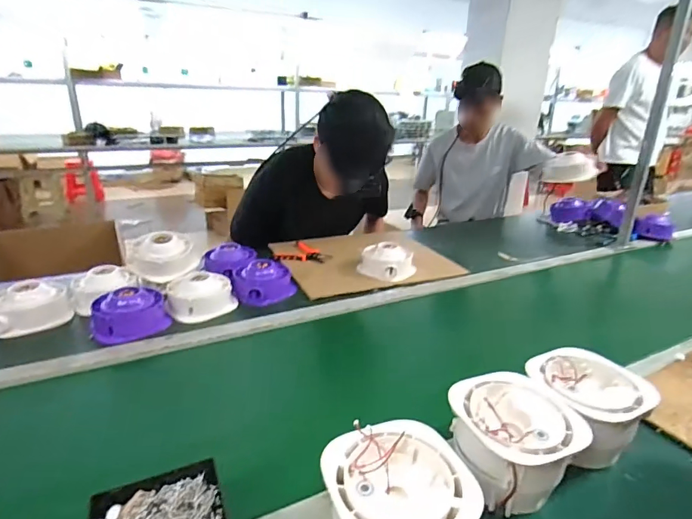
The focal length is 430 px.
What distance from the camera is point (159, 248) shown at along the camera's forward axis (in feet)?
3.106

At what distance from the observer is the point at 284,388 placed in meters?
1.135

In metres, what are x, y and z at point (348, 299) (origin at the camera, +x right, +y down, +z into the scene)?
(0.005, 0.090, 0.973)

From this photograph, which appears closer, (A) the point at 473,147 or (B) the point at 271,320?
(B) the point at 271,320

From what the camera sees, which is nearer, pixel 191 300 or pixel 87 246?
pixel 191 300

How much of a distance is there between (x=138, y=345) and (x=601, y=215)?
1621 mm

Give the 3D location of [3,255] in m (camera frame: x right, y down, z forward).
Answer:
(-1.271, -0.017, 1.587)

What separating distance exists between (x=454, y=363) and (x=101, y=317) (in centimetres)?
162.5

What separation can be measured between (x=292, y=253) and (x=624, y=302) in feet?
5.034

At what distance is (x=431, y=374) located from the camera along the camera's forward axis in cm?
138.7

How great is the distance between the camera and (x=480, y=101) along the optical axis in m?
1.641

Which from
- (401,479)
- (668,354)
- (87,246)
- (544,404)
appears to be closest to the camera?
(401,479)

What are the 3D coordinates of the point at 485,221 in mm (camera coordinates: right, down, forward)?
(640, -174, 1967)

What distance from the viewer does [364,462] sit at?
0.445m

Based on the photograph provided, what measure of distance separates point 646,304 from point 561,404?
1.709 meters

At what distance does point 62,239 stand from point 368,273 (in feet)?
4.522

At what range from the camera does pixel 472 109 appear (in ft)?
5.640

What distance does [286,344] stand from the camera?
113.4cm

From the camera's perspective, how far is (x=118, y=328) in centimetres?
79.9

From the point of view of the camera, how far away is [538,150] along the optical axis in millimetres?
1758

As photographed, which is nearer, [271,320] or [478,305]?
[271,320]

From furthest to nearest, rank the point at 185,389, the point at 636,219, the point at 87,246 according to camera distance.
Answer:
the point at 87,246 → the point at 636,219 → the point at 185,389

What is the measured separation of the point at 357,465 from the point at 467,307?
165.9 centimetres
